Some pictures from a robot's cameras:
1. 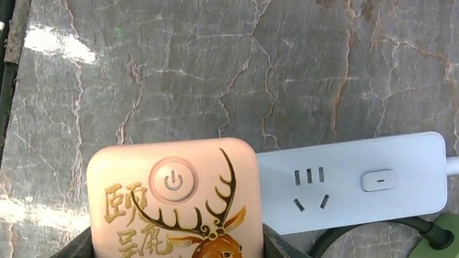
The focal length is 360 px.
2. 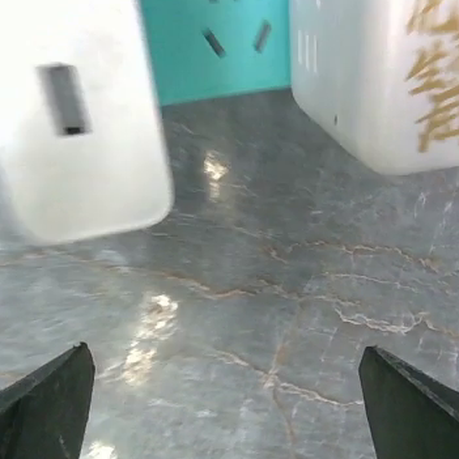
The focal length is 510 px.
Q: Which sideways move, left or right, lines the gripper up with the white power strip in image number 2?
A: left
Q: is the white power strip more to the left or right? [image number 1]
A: right
